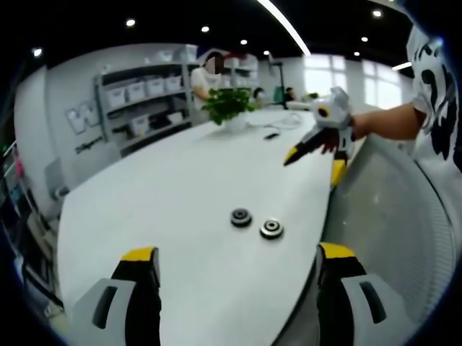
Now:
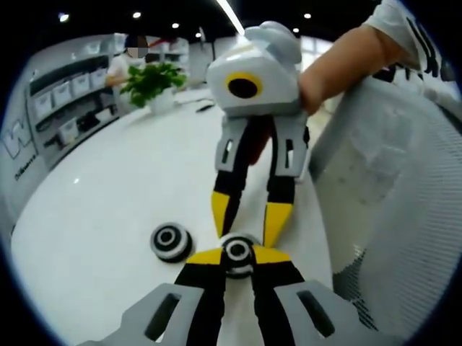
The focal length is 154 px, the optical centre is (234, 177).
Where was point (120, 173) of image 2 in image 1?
[206, 175]
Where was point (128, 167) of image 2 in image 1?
[212, 173]
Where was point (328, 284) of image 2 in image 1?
[312, 257]
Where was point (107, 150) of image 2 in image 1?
[190, 155]
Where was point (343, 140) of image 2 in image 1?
[354, 180]
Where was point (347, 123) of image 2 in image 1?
[359, 168]
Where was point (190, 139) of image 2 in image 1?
[259, 162]
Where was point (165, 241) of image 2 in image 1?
[239, 215]
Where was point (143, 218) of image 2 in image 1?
[225, 204]
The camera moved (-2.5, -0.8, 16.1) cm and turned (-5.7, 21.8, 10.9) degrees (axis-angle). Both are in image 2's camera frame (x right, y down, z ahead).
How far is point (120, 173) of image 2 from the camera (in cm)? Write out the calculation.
In image 1: (206, 175)
Lens distortion: too large to triangulate
Depth: about 26.6 cm
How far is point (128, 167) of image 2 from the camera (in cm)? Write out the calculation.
In image 1: (212, 173)
Lens distortion: too large to triangulate
Depth: about 28.2 cm
